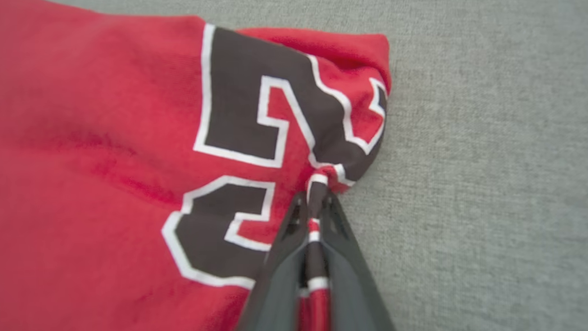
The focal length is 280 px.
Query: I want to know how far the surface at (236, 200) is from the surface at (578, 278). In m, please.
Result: 0.105 meters
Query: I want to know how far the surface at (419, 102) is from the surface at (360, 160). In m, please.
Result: 0.044 meters
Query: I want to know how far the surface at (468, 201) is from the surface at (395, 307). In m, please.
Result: 0.042 meters
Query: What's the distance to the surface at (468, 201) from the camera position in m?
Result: 0.089 meters
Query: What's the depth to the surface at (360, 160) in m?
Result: 0.092 meters
